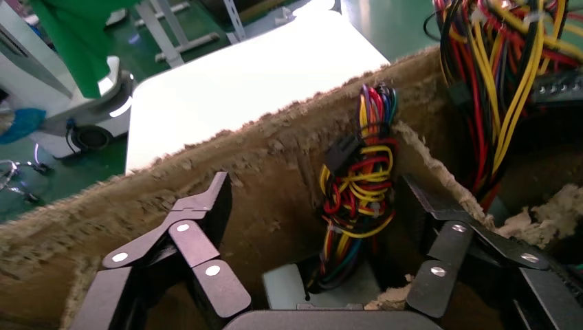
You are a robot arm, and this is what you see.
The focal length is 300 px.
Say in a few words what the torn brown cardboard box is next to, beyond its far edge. A white table
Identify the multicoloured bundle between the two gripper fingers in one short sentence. It is a bundle of electrical cables.
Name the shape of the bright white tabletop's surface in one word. Rectangular
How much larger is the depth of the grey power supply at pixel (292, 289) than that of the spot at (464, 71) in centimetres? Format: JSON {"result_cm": 7.9}
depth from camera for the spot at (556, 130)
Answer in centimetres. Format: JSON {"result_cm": 14.3}
